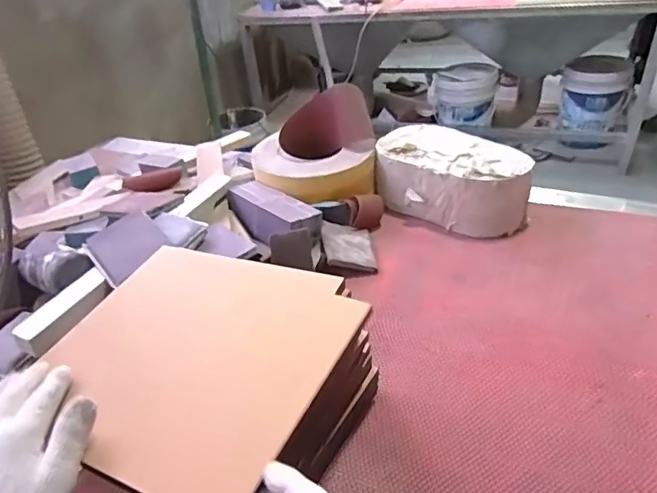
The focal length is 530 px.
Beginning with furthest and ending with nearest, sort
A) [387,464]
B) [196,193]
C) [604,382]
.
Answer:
1. [196,193]
2. [604,382]
3. [387,464]

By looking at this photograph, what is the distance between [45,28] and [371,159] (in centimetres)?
149.5

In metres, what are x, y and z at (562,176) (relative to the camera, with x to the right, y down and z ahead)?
(0.989, -0.287, 2.351)

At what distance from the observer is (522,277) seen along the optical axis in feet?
2.764

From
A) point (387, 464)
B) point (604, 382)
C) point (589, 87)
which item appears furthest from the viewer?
point (589, 87)

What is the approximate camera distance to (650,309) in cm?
78.1

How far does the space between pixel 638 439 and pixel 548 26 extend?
2.187 meters

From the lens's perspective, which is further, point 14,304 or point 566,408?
point 14,304

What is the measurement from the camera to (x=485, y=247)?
3.023ft

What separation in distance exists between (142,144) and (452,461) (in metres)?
1.245

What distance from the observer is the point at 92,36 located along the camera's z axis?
2050mm

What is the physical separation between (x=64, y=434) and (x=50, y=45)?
194.2 cm

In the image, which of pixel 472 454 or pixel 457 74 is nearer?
pixel 472 454

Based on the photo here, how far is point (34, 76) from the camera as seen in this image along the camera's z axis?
1.910 meters

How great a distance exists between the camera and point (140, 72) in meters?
2.270

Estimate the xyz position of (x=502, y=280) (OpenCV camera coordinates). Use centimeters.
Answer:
(26.9, 5.6, 84.0)

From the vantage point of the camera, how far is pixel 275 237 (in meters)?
0.849

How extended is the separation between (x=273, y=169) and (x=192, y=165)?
0.721 ft

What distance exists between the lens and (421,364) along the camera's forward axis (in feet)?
2.396

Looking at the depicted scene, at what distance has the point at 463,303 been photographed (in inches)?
31.82

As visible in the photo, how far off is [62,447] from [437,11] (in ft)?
7.497

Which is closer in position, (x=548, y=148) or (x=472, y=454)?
(x=472, y=454)

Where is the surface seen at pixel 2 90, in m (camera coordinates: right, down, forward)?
(-0.823, -0.390, 1.325)
